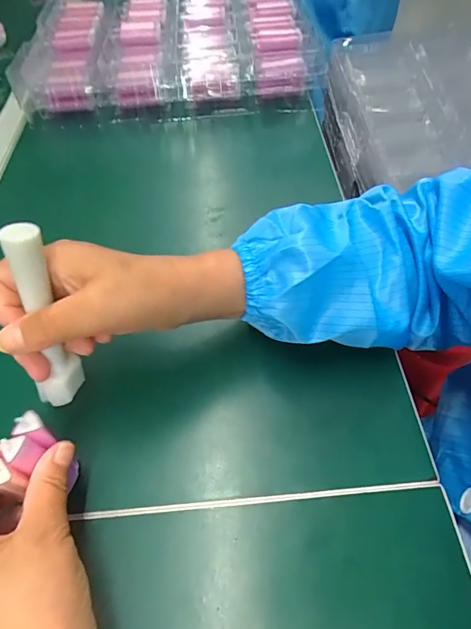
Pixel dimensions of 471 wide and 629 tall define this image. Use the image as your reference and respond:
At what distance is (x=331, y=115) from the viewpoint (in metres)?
0.574

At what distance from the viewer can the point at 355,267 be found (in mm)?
279

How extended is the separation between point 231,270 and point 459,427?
0.788 feet

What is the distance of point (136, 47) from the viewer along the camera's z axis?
60.4 centimetres

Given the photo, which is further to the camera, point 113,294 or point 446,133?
point 446,133

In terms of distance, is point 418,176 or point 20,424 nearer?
point 20,424

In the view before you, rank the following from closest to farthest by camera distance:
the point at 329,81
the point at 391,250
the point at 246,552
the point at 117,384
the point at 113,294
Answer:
the point at 113,294
the point at 246,552
the point at 391,250
the point at 117,384
the point at 329,81

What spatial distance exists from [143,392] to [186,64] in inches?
18.16

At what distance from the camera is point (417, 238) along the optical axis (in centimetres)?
30.0

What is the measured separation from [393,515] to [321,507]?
0.046 metres

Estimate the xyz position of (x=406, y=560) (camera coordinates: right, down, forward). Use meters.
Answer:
(0.103, 0.149, 0.250)

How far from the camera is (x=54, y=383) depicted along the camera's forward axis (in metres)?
0.276

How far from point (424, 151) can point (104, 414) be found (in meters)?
0.446

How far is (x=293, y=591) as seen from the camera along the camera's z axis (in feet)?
0.817

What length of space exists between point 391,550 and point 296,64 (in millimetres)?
561

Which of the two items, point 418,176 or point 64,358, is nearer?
point 64,358

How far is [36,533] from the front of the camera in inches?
8.62

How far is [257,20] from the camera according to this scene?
2.055ft

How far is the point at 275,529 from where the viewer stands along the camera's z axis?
10.46 inches

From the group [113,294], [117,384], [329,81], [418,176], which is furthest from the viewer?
[329,81]

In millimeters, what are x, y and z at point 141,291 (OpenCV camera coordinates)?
(-55, -14, 245)

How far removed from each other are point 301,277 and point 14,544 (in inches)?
8.42

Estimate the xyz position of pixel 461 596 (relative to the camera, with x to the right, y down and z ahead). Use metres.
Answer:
(0.130, 0.162, 0.237)
